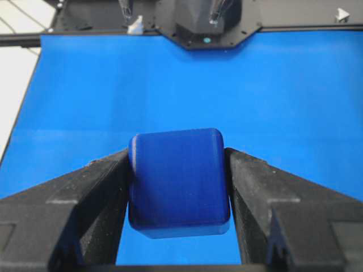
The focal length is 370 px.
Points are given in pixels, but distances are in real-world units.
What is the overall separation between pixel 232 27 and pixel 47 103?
1.159 ft

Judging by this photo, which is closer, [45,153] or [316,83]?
[45,153]

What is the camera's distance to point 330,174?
1.717 feet

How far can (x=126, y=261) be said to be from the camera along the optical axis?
45.3 centimetres

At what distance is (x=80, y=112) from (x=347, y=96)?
431mm

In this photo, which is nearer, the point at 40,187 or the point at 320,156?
the point at 40,187

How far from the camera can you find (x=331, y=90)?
604mm

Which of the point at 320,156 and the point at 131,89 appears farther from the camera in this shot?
the point at 131,89

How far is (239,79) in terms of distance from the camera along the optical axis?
0.629 m

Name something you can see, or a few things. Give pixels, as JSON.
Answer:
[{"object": "blue block", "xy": [178, 178]}]

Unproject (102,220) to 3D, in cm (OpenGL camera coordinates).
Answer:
(-2.6, -2.7, -12.4)

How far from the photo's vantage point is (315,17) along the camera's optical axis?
2.330ft

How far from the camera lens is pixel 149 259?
0.456 m

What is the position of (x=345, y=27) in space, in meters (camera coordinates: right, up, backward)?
(0.308, 0.210, -0.682)

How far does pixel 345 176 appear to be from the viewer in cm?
52.1

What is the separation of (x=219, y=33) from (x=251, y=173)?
1.953 ft

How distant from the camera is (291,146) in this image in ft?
1.812

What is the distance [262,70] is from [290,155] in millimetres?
171
